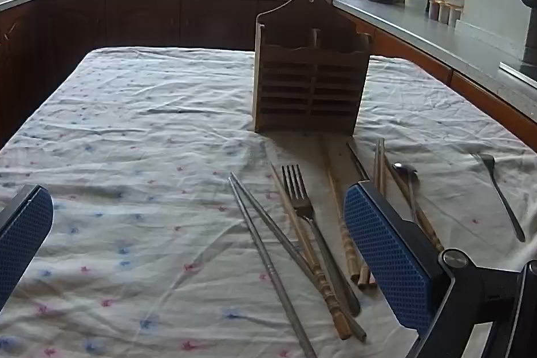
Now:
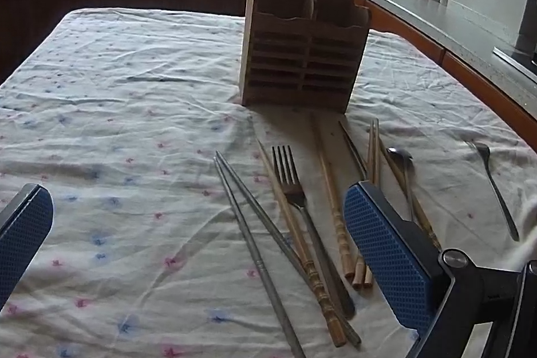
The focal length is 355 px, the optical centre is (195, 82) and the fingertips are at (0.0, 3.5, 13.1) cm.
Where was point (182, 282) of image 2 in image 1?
[200, 284]
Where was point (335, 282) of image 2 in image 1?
[342, 284]
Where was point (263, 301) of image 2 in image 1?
[274, 300]
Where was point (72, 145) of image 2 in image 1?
[98, 170]
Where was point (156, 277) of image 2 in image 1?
[176, 280]
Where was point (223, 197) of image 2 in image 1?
[237, 212]
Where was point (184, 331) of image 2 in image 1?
[201, 327]
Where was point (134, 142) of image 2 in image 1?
[155, 166]
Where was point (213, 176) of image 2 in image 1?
[228, 194]
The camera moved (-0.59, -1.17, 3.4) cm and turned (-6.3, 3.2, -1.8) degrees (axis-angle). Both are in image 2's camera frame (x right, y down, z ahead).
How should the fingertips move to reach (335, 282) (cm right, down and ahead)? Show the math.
In image 1: (342, 284)
Lens distortion: noticeable, but triangulation still works here
With the camera's turn undone = (342, 284) rotated by (6.3, -3.2, 1.8) degrees = (307, 236)
Shift in y = 236 − 282 = -46 px
Pixels from centre = 236 − 82 = 154 px
Depth = (focal length × move down − pixels from centre × move ahead) / shift = (355 × (-1.17) − 154 × 3.4) / (-46) = (-415.35 − 523.6) / (-46) = -938.95 / (-46) = 20.4 cm
Right of the camera ≈ 9.8 cm
Down from the camera ≈ 14.0 cm
Offset = (right, down, depth) − fingertips = (9.8, 14.0, 20.4) − (0.0, 3.5, 13.1) = (9.8, 10.5, 7.3) cm
Would the fingertips close on that exact spot? no
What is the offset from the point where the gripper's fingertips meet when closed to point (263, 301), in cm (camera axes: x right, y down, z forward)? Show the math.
In image 1: (274, 300)
Lens distortion: noticeable, but triangulation still works here
With the camera's turn undone = (274, 300) rotated by (6.3, -3.2, 1.8) degrees = (244, 250)
Shift in y = 250 − 301 = -51 px
Pixels from centre = 250 − 82 = 168 px
Depth = (focal length × move down − pixels from centre × move ahead) / shift = (355 × (-1.17) − 168 × 3.4) / (-51) = (-415.35 − 571.2) / (-51) = -986.55 / (-51) = 19.3 cm
Right of the camera ≈ 4.4 cm
Down from the camera ≈ 14.1 cm
Offset = (right, down, depth) − fingertips = (4.4, 14.1, 19.3) − (0.0, 3.5, 13.1) = (4.4, 10.6, 6.2) cm
Would the fingertips close on that exact spot? no
